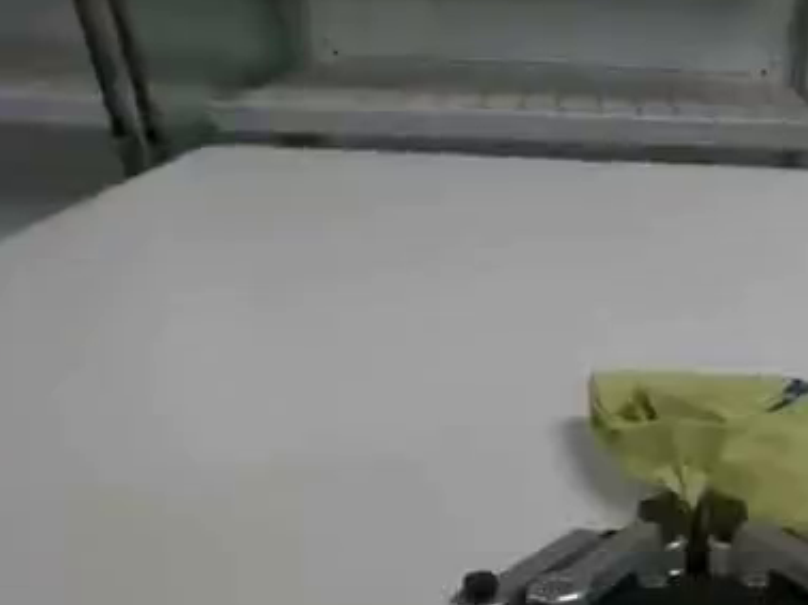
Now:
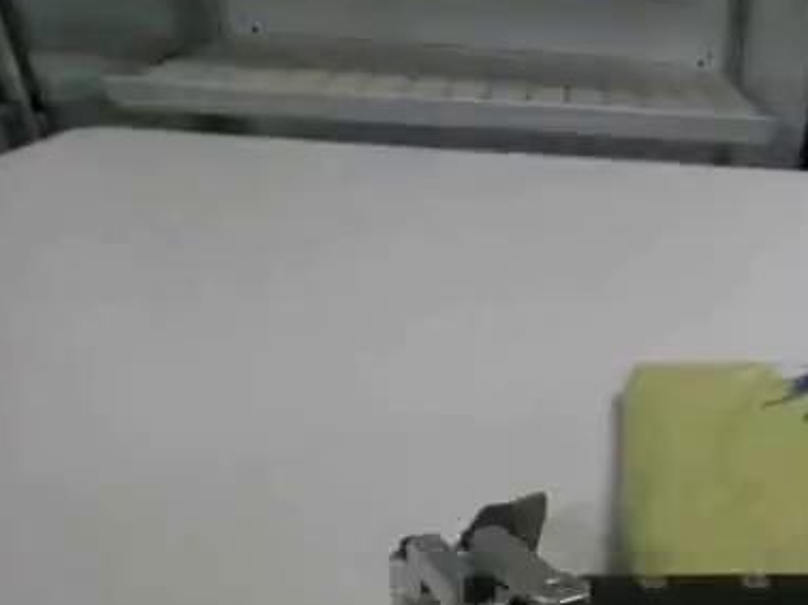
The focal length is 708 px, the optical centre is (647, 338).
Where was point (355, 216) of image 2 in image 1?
[468, 223]
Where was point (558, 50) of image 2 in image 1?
[624, 63]
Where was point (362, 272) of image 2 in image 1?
[484, 274]
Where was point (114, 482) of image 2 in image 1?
[302, 460]
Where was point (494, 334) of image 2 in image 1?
[618, 330]
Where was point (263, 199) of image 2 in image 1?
[381, 208]
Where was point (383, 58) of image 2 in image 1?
[458, 76]
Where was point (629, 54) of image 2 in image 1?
[693, 65]
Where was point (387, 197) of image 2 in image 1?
[494, 205]
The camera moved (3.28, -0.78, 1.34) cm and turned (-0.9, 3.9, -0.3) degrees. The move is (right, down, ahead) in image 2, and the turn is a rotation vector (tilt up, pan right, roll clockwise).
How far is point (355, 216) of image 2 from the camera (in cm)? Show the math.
Match in image 1: (468, 223)
Lens distortion: small
Without the rotation = (468, 223) rotated by (0.9, -3.9, 0.3) degrees = (416, 208)
Parallax in x = 416 - 355 = 61 px
Pixels from centre = 416 - 647 = -231 px
Depth = (focal length * move right - pixels from centre * move ahead) / parallax = (708 * 3.28 - (-231) * 1.34) / 61 = (2322.24 - (-309.54)) / 61 = 2631.78 / 61 = 43.1 cm
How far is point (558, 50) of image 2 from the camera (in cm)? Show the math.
Match in image 1: (624, 63)
Lens distortion: small
Without the rotation = (624, 63) rotated by (0.9, -3.9, 0.3) degrees = (577, 49)
Parallax in x = 577 - 558 = 19 px
Pixels from centre = 577 - 647 = -70 px
Depth = (focal length * move right - pixels from centre * move ahead) / parallax = (708 * 3.28 - (-70) * 1.34) / 19 = (2322.24 - (-93.8)) / 19 = 2416.04 / 19 = 127.2 cm
